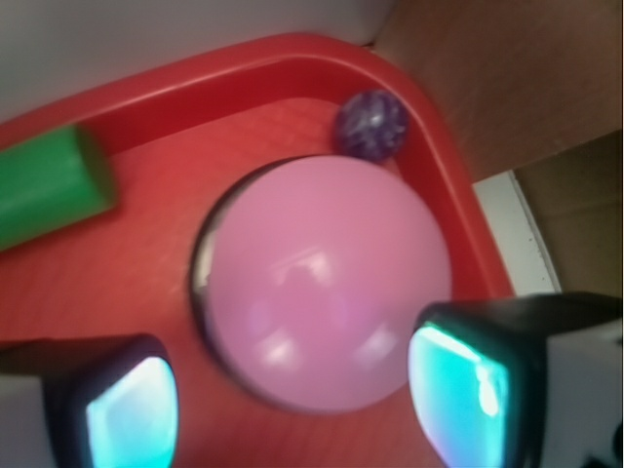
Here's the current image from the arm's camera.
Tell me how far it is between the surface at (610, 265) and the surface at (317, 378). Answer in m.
approximately 0.131 m
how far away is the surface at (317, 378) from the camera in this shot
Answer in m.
approximately 0.082 m
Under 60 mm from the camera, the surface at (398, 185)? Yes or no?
no
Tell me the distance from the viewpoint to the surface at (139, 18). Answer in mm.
approximately 89 mm
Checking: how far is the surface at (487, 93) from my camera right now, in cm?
approximately 9.9 cm
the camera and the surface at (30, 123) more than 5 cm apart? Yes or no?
yes
